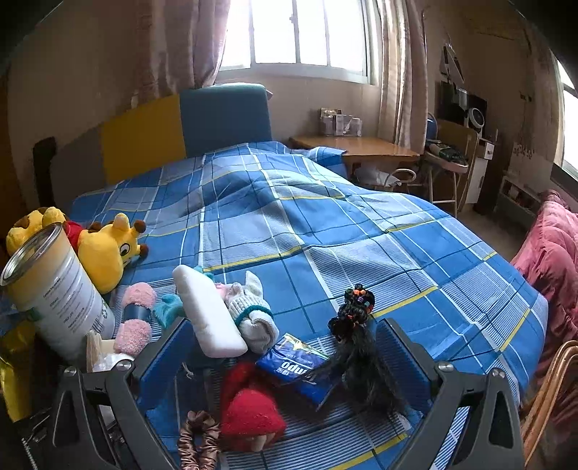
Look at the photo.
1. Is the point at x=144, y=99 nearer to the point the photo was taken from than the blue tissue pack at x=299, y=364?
No
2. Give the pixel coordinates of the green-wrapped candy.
There isn't a green-wrapped candy in this view.
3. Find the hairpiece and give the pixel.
x=357, y=347
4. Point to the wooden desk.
x=357, y=148
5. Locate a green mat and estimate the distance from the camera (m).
I can't see the green mat here.
